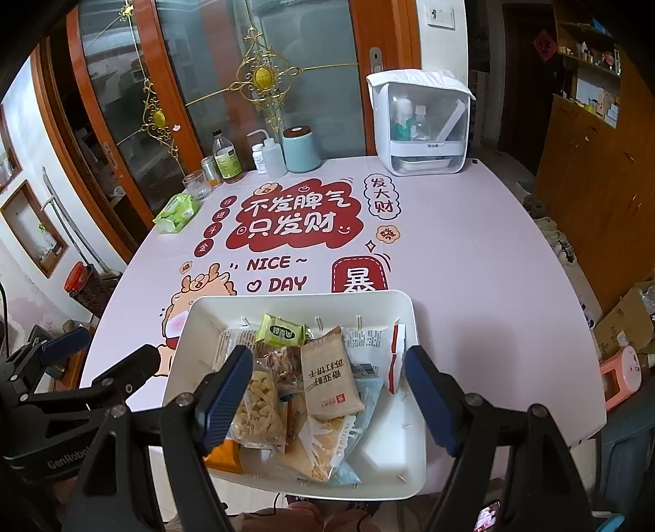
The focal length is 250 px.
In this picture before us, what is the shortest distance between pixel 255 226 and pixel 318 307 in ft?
1.07

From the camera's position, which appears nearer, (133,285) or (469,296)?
(469,296)

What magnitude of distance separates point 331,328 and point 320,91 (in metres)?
0.70

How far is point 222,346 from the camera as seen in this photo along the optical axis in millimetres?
338

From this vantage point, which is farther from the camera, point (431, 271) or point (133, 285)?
point (133, 285)

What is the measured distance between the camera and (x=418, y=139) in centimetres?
54.7

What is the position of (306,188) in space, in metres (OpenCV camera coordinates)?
(-0.060, -0.256, 0.651)

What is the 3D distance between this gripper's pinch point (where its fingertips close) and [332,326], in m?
0.24

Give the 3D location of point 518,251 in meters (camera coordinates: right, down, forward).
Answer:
(0.403, -0.065, 0.416)

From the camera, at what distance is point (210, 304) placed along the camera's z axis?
0.35m

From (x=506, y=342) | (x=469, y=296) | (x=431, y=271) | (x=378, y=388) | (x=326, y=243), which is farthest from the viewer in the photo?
(x=326, y=243)

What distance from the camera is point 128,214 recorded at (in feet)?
3.58

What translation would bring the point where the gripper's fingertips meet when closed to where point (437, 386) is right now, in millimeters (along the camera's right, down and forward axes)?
(43, 6, -41)

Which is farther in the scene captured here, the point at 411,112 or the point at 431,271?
the point at 411,112

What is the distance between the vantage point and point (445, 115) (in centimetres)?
49.0

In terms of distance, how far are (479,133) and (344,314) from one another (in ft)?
11.30

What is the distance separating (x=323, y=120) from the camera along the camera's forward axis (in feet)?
2.26

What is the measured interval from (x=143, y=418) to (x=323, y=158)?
2.889ft

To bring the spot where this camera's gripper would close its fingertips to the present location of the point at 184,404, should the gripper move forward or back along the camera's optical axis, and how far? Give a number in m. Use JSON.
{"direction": "back", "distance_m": 0.055}

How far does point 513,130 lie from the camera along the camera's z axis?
2.00m

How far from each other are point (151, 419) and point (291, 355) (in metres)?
0.25

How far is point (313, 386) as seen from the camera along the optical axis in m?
0.27

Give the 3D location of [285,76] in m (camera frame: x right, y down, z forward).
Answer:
(-0.130, -0.626, 0.564)

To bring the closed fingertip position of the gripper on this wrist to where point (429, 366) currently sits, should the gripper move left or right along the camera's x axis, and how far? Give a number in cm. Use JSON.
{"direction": "right", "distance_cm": 4.5}

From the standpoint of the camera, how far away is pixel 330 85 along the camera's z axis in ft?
1.94

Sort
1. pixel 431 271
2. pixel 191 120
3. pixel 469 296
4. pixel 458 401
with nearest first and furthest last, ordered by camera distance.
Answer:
pixel 458 401, pixel 469 296, pixel 431 271, pixel 191 120

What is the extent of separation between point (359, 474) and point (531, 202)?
2.28 m
